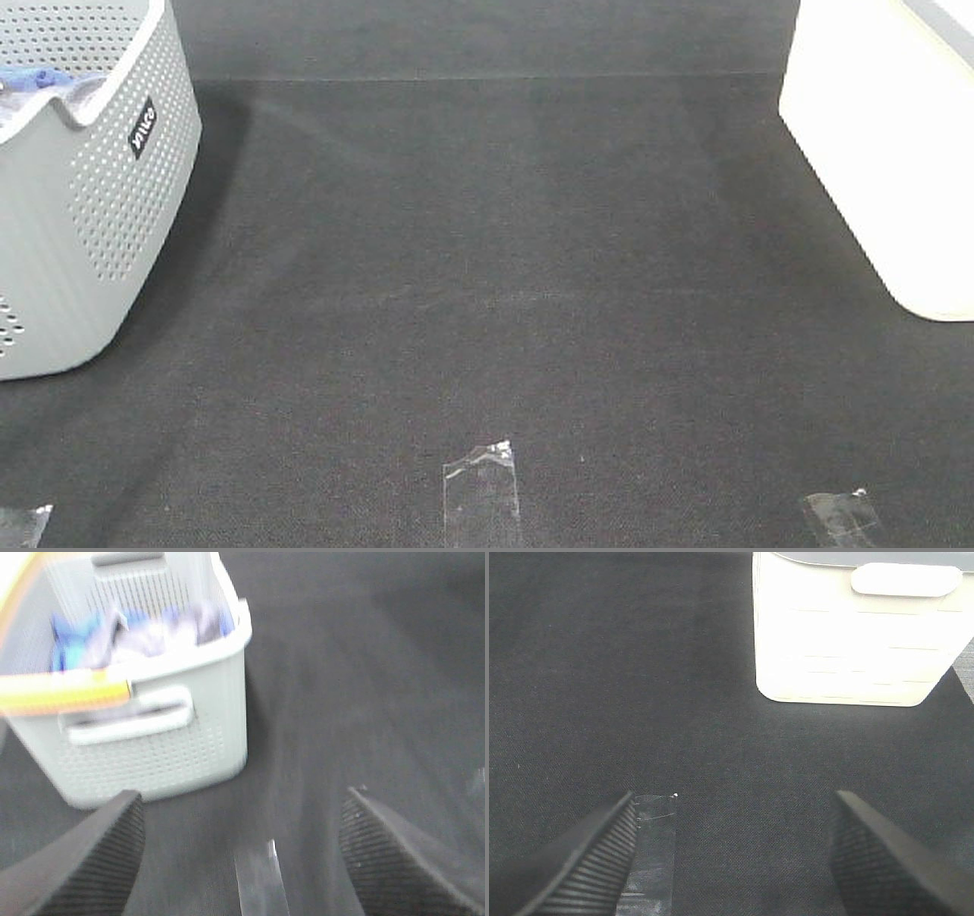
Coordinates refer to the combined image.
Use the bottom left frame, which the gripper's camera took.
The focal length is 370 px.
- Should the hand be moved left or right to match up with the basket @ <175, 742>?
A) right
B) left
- B
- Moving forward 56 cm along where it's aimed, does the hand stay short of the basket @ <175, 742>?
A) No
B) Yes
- A
